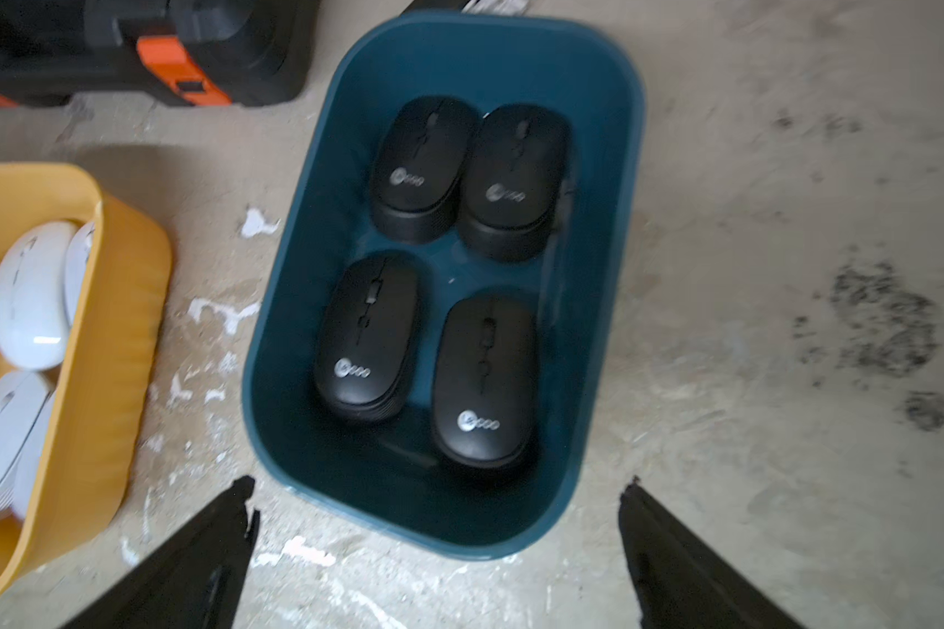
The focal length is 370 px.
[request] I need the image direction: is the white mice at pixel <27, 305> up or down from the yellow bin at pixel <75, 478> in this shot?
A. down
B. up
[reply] B
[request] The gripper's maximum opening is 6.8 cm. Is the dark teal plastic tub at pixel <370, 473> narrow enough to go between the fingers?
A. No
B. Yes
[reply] A
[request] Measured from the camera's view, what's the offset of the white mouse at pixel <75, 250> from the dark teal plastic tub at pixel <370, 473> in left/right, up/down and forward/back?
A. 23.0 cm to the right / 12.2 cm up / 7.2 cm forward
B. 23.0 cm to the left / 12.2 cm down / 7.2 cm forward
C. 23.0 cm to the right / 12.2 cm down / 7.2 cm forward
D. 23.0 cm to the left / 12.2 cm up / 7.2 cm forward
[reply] D
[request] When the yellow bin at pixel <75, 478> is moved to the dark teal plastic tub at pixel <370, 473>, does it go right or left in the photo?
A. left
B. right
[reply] B
